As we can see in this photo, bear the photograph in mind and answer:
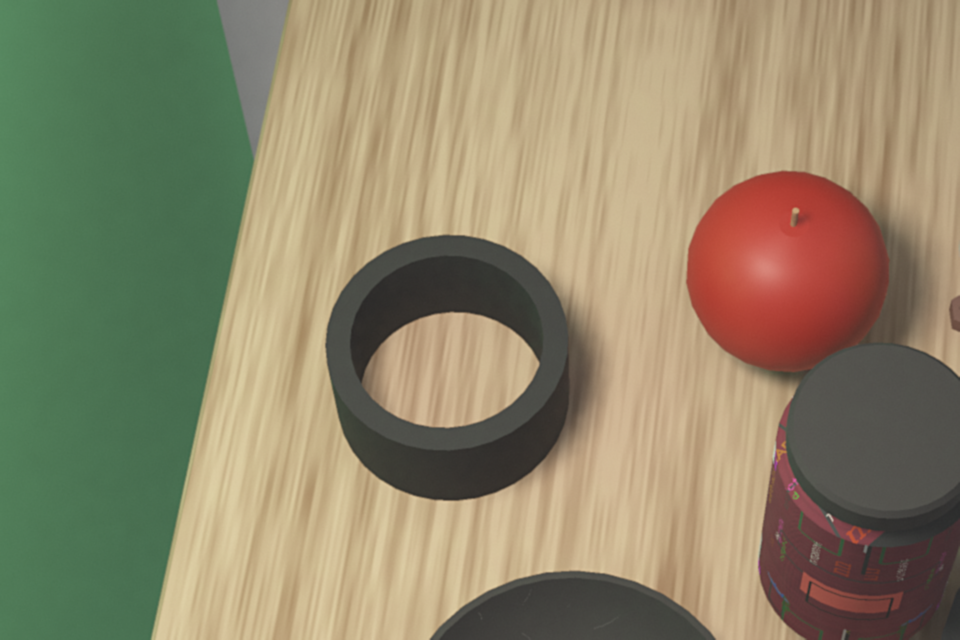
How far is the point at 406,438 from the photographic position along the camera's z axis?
3.052 ft

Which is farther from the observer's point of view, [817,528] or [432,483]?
[432,483]

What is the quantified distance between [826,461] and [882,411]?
0.03 metres

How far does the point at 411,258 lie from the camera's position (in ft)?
3.17

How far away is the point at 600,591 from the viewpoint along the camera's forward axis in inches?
36.26

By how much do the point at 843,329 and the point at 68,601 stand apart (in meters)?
0.61

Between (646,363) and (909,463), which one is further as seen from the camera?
(646,363)

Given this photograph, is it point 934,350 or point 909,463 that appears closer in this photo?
point 909,463

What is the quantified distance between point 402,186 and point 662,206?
4.39 inches

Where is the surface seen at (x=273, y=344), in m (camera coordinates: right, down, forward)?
(-0.086, 0.010, 1.006)

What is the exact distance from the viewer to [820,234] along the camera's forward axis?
936 mm

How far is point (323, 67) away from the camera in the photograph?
3.512 feet

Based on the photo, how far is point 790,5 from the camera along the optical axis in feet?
3.53

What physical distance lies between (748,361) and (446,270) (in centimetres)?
12.6

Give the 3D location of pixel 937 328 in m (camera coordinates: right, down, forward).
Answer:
(0.188, 0.004, 0.997)

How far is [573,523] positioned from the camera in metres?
0.96

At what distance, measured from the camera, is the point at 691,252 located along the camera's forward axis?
0.96m

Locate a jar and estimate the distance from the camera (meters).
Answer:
(864, 496), 0.822 meters
